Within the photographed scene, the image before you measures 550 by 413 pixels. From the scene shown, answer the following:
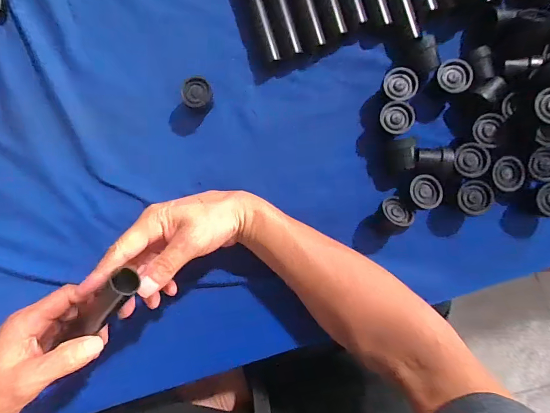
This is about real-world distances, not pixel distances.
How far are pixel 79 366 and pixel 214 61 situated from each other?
0.34 m

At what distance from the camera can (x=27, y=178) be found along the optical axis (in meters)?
0.39

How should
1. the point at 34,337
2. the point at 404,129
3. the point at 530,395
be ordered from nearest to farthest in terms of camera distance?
1. the point at 34,337
2. the point at 404,129
3. the point at 530,395

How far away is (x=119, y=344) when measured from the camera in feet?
1.22

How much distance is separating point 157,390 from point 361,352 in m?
0.24

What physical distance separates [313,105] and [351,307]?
0.23m

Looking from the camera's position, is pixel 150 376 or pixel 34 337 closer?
pixel 34 337

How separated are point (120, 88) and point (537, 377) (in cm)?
137.8

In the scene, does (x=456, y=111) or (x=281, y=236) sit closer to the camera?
(x=281, y=236)

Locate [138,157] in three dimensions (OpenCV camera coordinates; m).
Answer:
(-0.163, -0.058, 0.391)

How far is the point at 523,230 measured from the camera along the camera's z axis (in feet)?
1.35

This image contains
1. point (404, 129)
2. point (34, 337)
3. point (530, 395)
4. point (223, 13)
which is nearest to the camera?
point (34, 337)

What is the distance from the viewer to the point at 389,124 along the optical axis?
36.7 cm

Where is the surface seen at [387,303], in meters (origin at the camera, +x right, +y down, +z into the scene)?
(0.102, 0.088, 0.319)

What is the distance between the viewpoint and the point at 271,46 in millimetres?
382

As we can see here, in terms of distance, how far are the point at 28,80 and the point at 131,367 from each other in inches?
14.40

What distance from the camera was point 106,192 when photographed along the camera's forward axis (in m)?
0.39

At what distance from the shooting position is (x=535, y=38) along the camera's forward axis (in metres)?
0.36

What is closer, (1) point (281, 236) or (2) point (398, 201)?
(1) point (281, 236)

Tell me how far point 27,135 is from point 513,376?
1.43m

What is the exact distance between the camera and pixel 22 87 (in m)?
0.39

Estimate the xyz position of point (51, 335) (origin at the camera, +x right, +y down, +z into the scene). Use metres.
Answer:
(-0.222, 0.128, 0.322)

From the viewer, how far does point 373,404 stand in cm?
43.5
